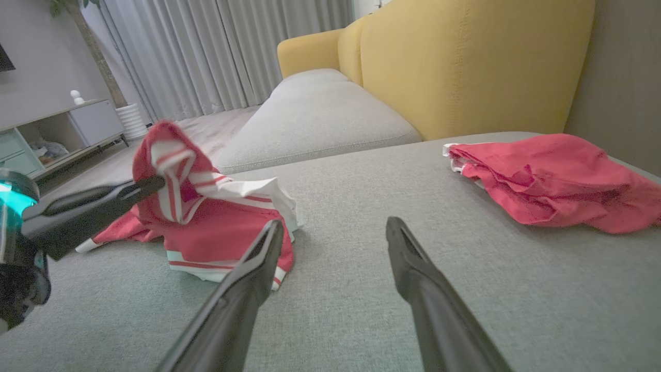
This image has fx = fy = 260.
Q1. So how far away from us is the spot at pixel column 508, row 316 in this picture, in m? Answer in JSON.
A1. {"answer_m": 0.168}

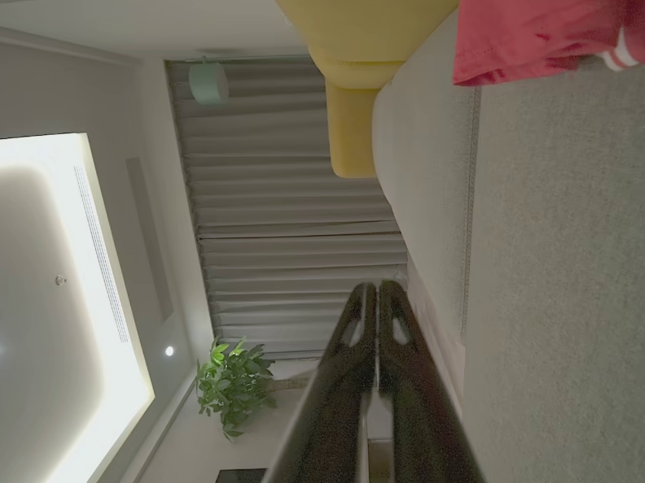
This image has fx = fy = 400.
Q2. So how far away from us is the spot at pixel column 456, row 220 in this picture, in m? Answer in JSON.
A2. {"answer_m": 0.583}

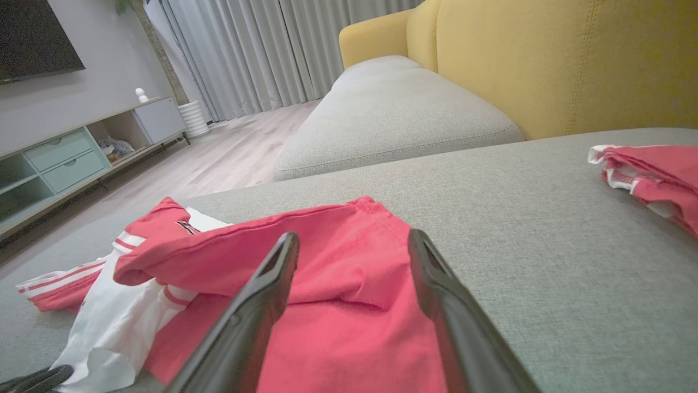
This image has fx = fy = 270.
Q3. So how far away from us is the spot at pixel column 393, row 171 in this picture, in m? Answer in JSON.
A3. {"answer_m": 0.354}

